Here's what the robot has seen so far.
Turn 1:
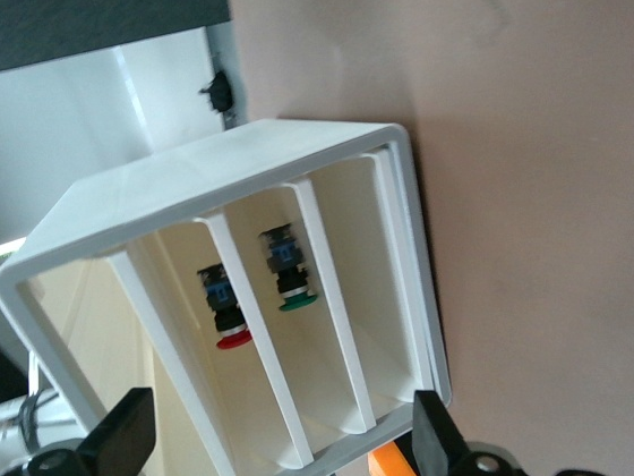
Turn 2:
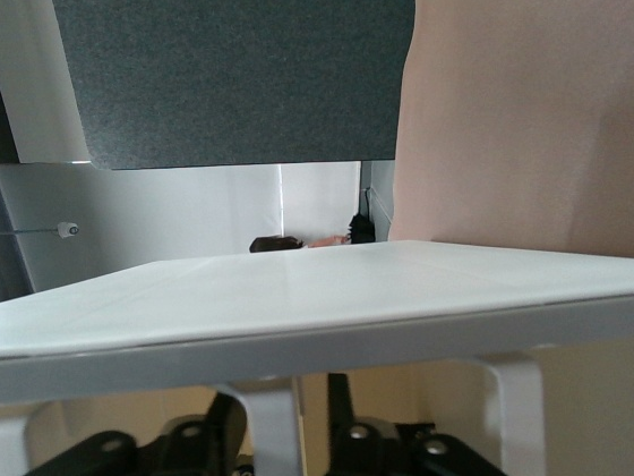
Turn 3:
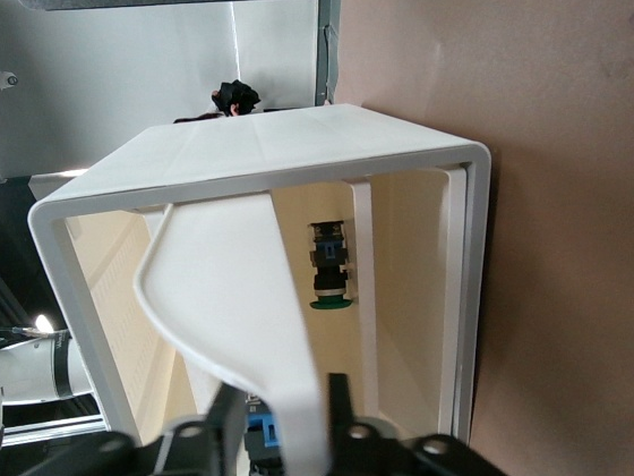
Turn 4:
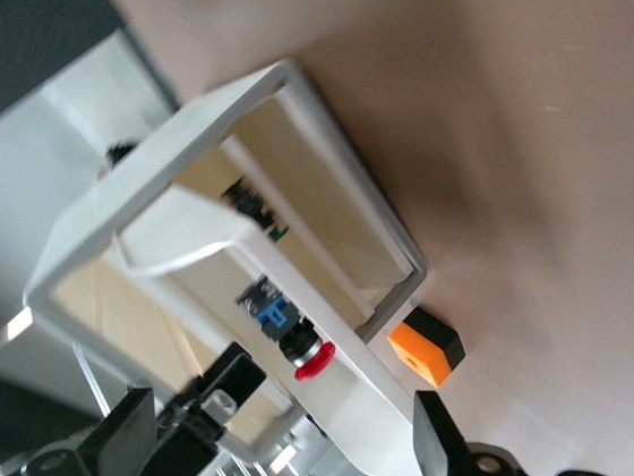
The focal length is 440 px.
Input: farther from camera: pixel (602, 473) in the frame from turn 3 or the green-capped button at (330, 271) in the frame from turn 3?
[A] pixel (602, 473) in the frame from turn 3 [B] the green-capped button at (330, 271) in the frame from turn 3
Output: [B] the green-capped button at (330, 271) in the frame from turn 3
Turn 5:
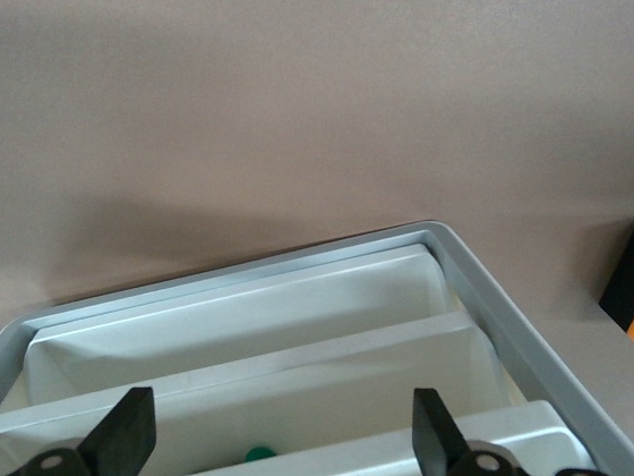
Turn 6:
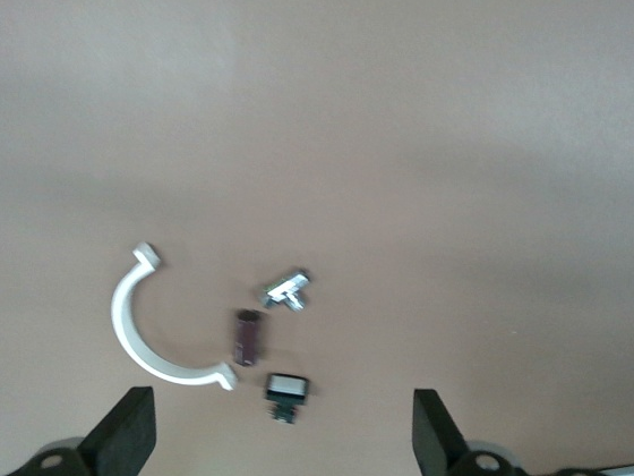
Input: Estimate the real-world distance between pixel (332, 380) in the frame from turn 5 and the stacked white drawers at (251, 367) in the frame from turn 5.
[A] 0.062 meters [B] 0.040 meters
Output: [B] 0.040 meters
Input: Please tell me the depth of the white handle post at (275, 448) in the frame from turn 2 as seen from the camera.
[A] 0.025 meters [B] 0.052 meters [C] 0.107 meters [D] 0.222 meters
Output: [C] 0.107 meters
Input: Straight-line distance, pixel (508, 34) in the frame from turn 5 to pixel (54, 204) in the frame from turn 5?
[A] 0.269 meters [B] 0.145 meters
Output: [A] 0.269 meters
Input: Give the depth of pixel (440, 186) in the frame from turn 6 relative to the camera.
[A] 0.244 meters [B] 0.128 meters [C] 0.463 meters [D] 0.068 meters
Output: [C] 0.463 meters
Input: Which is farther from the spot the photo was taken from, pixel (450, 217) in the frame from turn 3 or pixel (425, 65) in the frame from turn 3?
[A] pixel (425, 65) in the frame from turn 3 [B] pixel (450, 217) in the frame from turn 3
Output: [A] pixel (425, 65) in the frame from turn 3
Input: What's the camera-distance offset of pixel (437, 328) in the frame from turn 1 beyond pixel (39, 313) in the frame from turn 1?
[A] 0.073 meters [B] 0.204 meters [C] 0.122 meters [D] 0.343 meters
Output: [C] 0.122 meters
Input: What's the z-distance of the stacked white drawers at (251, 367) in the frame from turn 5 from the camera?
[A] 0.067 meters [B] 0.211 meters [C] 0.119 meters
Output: [B] 0.211 meters
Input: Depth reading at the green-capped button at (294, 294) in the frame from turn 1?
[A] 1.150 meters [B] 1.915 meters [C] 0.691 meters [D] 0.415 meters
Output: [D] 0.415 meters
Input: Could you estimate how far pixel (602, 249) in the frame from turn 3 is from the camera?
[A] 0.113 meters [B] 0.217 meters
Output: [B] 0.217 meters
